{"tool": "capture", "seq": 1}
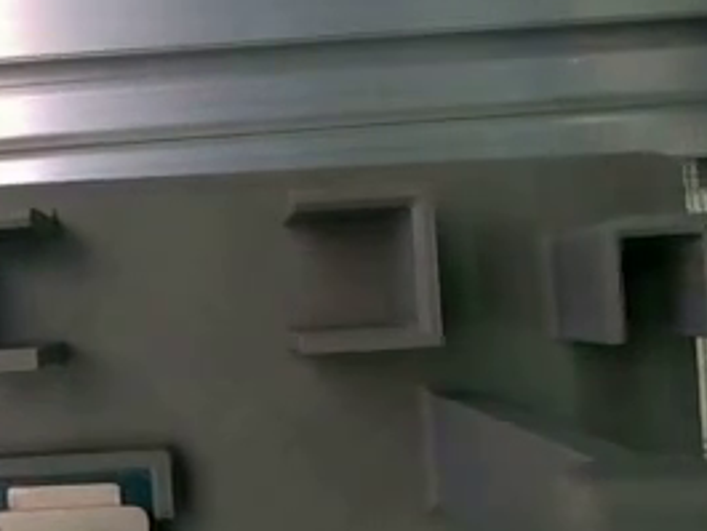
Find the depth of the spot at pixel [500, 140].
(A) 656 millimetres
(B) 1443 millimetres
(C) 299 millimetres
C
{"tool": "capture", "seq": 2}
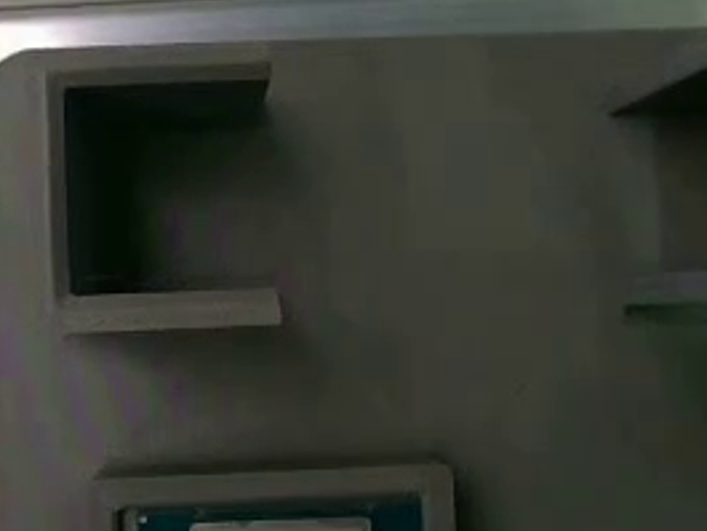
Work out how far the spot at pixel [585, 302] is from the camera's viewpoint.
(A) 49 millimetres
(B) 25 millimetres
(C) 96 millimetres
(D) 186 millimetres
D
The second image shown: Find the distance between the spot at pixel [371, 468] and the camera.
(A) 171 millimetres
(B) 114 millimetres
A
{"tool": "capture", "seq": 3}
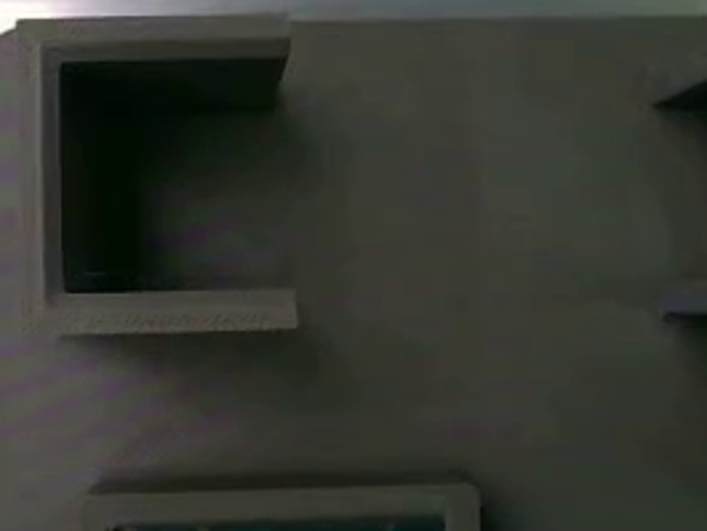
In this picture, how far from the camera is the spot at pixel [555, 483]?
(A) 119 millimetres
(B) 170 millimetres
B
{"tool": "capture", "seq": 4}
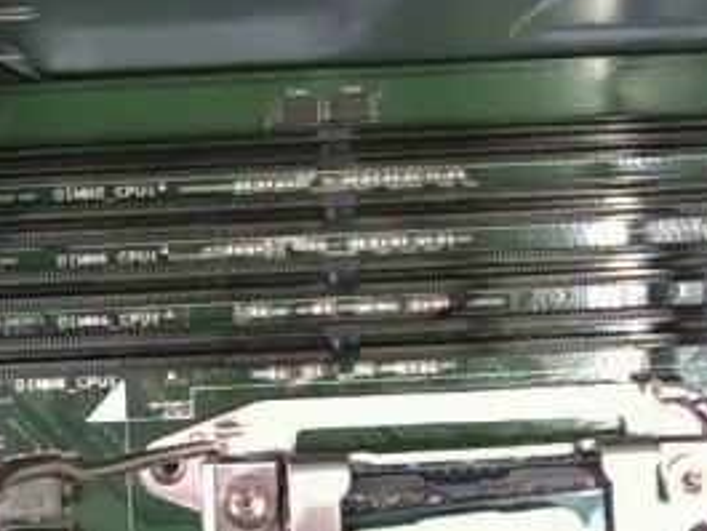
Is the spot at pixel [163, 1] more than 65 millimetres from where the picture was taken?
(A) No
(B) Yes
B
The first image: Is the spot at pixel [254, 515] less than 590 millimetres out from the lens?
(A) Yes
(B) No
A
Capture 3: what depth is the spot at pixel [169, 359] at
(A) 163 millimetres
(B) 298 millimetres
A
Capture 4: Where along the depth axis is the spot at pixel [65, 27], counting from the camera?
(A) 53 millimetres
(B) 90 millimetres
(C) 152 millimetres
C
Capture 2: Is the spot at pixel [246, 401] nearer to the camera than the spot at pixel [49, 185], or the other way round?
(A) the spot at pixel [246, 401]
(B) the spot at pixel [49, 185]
B
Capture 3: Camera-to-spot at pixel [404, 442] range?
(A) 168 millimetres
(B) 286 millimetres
A
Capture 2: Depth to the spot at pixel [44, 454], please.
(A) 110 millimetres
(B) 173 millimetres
B
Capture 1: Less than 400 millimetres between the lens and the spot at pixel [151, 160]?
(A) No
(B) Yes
B
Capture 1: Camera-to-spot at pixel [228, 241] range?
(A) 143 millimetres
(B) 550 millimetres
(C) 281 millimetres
C
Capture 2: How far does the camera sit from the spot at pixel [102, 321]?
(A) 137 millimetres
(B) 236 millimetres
A
